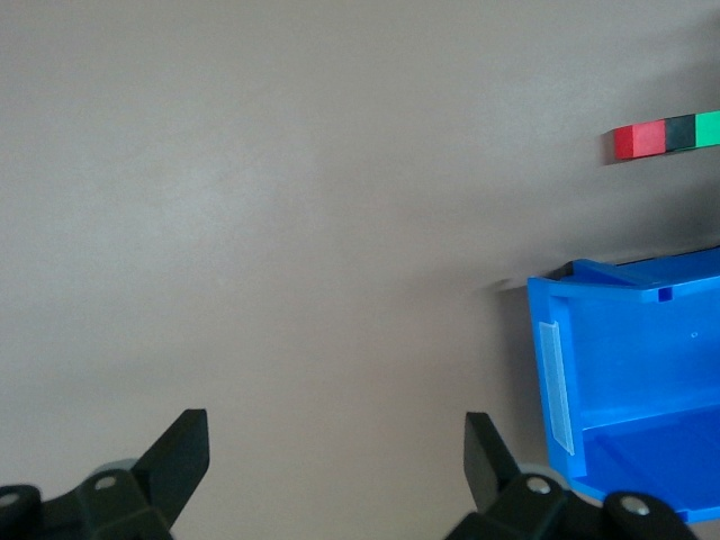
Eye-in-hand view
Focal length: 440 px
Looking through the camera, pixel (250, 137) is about 50 cm away.
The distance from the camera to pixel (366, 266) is 52 cm.
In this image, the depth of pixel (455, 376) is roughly 54 cm.
